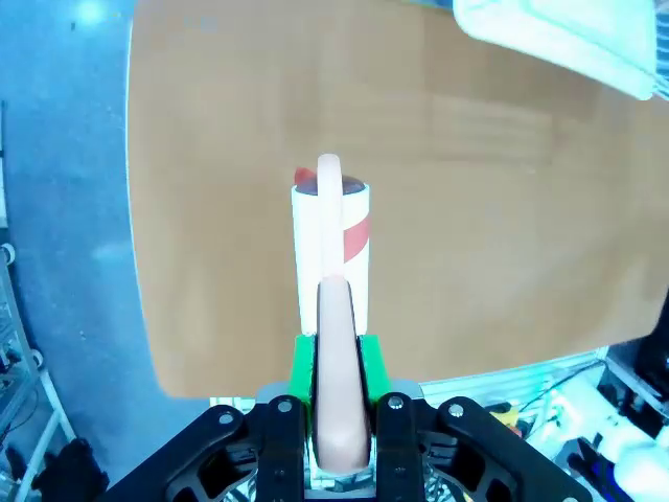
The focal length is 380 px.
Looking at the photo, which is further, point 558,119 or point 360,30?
point 558,119

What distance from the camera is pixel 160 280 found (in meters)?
0.484

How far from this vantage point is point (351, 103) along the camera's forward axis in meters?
0.457

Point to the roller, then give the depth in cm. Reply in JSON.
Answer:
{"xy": [329, 235], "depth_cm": 15.7}

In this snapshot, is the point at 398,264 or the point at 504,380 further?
the point at 504,380

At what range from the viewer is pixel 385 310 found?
0.560 m

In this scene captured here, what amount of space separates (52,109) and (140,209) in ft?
3.488

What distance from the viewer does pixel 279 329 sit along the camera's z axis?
540mm

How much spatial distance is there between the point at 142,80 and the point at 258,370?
1.455 feet

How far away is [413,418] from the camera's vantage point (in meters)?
0.095

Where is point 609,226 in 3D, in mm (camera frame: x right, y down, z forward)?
(540, -59, 604)

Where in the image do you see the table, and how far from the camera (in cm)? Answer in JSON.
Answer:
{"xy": [491, 230], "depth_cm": 55.2}

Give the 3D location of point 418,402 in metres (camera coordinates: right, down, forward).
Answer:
(0.025, 0.044, 0.106)

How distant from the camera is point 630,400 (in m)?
1.871

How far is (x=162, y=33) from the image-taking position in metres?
0.381

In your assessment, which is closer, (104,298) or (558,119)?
(558,119)

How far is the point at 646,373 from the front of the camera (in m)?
2.069

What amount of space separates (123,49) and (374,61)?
1.063 metres

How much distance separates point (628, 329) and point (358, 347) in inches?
37.13
